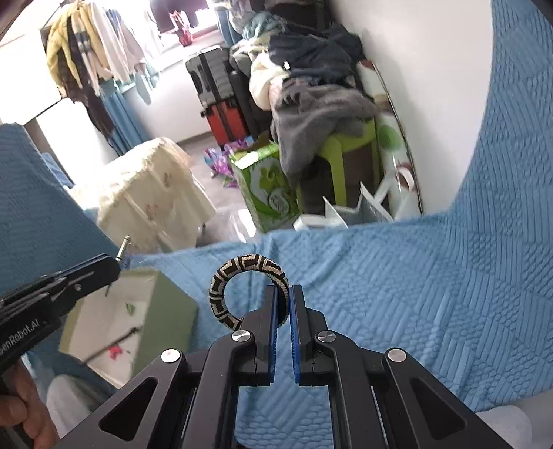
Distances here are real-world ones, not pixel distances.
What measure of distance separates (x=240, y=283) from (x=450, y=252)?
1.194ft

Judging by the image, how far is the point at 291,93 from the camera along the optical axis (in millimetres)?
613

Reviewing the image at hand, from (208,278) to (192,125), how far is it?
7.399 ft

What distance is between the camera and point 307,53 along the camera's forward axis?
0.725m

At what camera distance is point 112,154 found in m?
2.027

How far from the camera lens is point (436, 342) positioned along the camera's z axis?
220 mm

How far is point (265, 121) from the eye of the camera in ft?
4.528

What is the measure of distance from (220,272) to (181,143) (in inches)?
101.31

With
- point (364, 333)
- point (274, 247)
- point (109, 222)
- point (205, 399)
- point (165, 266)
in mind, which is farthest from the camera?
point (109, 222)

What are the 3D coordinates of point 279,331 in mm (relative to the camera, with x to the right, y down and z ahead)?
(3, 149, 294)

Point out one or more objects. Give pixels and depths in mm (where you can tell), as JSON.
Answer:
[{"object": "blue quilted cover", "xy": [411, 301], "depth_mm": 275}, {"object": "black-and-beige patterned bangle", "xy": [242, 278]}]

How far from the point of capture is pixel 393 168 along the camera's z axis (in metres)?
0.650

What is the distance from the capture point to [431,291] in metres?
0.274

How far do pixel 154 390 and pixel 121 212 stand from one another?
0.634 meters

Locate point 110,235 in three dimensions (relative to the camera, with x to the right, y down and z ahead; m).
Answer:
(-0.440, 0.023, 0.488)

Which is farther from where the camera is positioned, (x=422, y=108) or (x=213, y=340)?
(x=422, y=108)

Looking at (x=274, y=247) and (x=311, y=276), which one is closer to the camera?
(x=311, y=276)

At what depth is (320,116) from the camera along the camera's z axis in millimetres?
544
